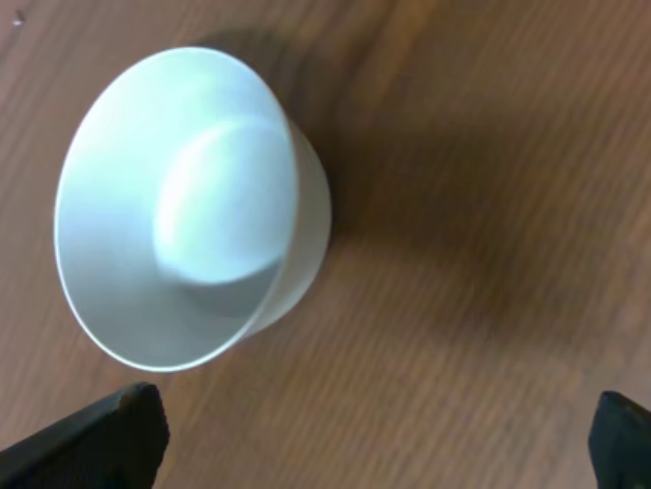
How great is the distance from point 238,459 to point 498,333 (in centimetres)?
12.7

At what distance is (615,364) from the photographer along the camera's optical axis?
0.497ft

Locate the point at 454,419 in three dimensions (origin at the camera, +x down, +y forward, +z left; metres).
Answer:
(0.063, 0.175, -0.047)

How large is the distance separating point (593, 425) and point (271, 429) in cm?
15.2

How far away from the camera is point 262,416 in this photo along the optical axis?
21.5cm

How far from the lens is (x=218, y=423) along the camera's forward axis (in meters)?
0.227

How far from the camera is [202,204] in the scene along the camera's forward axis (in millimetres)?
239

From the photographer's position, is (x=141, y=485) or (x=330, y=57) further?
(x=330, y=57)

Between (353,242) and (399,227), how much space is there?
20mm

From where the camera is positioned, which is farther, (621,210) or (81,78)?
(81,78)

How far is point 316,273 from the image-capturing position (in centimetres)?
20.4

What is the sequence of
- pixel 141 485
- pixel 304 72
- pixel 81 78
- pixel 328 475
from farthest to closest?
pixel 81 78
pixel 304 72
pixel 328 475
pixel 141 485

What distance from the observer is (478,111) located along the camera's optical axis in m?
0.181

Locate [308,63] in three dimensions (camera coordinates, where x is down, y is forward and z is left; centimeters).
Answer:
(-7.9, 22.0, 0.7)

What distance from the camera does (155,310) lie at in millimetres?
222

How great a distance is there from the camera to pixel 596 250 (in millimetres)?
157

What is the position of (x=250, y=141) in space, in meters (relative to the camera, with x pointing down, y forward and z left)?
(-0.046, 0.229, 0.033)

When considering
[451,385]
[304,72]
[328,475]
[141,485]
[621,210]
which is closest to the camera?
[141,485]

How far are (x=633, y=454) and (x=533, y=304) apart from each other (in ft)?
0.318

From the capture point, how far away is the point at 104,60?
0.288m

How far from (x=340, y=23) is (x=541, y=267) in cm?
13.2

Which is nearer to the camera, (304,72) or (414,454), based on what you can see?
(414,454)

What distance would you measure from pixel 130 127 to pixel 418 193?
0.129 m
